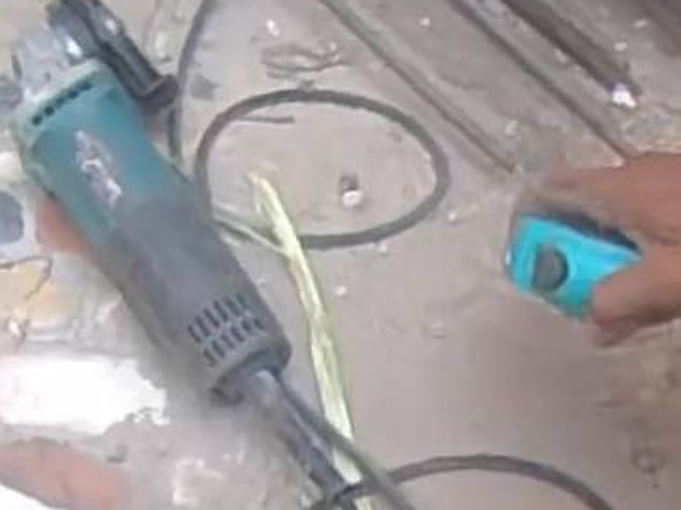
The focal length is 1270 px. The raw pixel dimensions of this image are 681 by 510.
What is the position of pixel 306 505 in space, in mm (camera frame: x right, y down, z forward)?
(-17, 120, 625)

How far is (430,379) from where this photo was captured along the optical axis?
68.5cm

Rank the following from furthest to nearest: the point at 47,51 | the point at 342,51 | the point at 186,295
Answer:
the point at 342,51
the point at 47,51
the point at 186,295

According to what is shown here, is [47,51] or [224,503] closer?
[224,503]

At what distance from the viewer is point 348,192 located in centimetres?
74.4

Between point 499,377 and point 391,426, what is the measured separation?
7.1 centimetres

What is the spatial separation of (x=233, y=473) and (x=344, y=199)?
0.185 metres

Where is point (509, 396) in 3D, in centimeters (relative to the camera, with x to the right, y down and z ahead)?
(8.6, 7.3, 69.0)

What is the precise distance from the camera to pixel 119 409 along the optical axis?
2.122 ft

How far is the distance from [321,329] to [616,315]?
0.578ft

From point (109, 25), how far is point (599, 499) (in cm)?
36.0

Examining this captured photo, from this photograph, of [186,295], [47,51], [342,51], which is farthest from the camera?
[342,51]

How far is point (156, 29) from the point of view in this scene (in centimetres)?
78.6

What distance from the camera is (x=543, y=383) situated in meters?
0.699

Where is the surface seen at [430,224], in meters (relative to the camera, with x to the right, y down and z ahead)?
(0.050, -0.018, 0.745)

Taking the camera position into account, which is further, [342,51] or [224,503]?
[342,51]

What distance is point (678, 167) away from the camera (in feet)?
1.962

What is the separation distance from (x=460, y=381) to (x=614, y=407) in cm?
7.9

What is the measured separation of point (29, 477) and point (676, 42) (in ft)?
1.648

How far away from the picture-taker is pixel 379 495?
0.637 metres

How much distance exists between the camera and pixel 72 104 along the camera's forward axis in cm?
67.1

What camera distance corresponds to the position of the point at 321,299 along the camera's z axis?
700 mm
